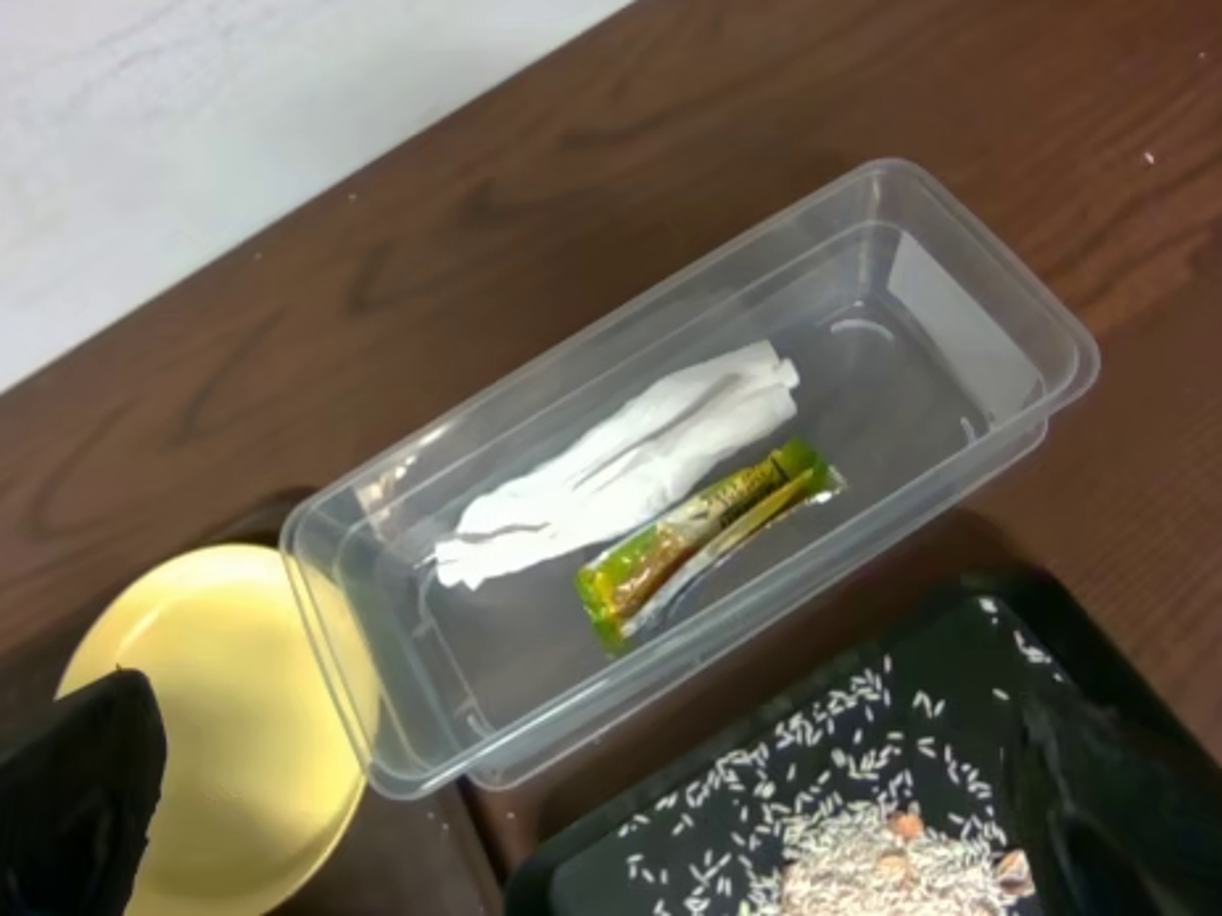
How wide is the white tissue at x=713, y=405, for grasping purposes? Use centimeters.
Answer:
5.5
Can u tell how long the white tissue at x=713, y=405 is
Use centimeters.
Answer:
20.1
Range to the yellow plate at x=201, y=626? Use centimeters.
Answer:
46.9
